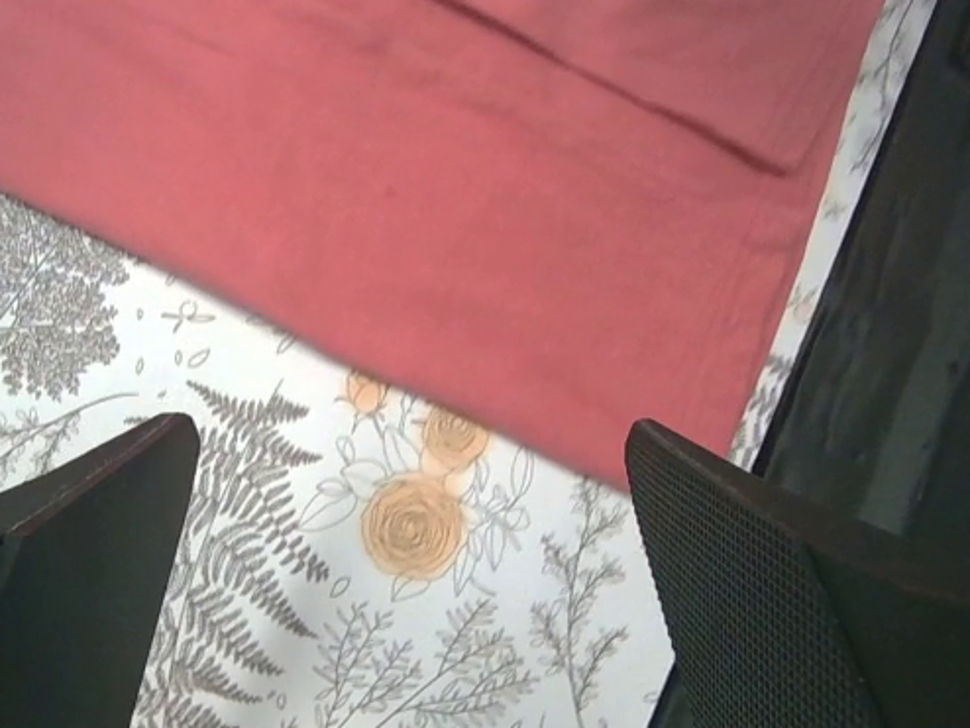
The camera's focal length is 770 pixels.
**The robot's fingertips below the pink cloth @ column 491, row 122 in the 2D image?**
yes

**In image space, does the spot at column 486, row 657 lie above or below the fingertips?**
below

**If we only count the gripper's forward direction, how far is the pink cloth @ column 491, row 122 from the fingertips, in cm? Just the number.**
20.4

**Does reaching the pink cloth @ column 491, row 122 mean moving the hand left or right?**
right

